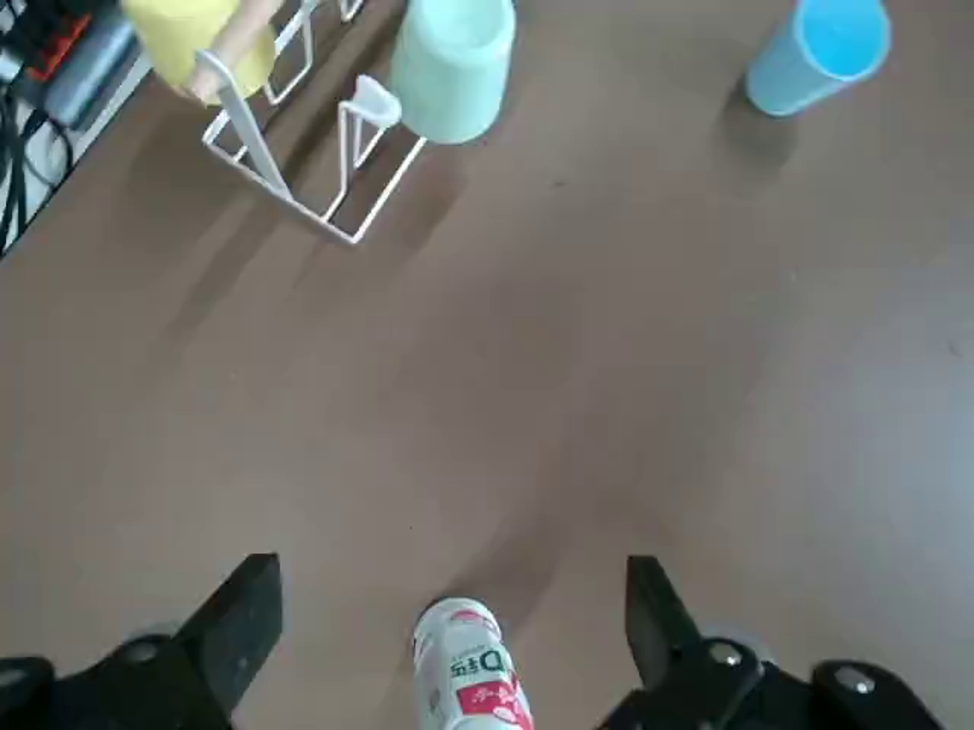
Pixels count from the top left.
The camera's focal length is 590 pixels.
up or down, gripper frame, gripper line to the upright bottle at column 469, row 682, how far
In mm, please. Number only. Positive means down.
145
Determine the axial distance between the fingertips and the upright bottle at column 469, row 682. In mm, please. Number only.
159
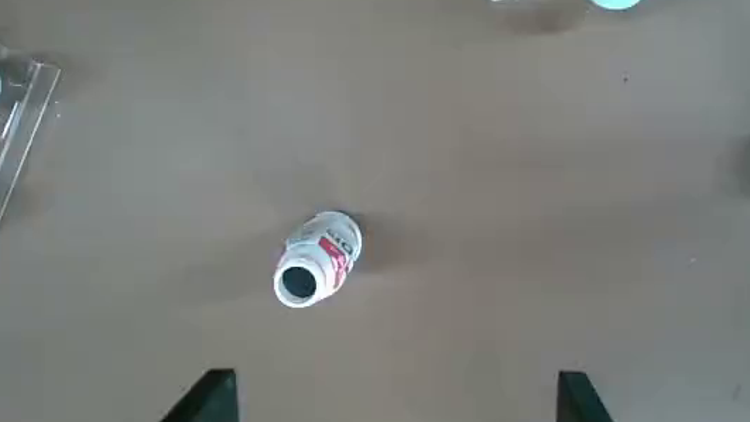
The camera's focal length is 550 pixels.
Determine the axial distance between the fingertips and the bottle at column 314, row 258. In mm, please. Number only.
275
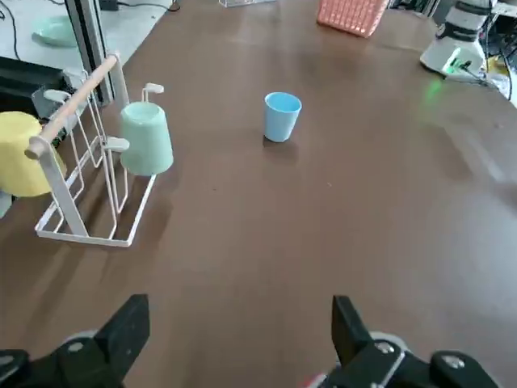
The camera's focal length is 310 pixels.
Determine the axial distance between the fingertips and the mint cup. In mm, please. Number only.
269
